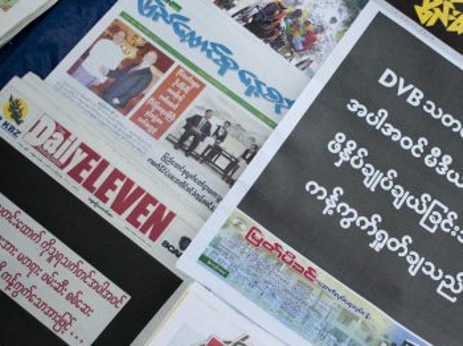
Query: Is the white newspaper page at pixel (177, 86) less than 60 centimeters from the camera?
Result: nope
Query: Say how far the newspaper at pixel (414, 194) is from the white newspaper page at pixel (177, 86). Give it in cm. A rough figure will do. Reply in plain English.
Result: It's about 26 centimeters.
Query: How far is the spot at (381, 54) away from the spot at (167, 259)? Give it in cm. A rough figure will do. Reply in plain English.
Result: It comes to 30 centimeters.
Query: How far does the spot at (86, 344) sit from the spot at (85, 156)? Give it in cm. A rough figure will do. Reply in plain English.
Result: I get 18 centimeters.
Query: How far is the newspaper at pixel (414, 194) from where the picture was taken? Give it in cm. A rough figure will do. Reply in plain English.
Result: I'd say 81 centimeters.
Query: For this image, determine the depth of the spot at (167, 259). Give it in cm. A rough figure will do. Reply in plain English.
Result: I'd estimate 80 centimeters.
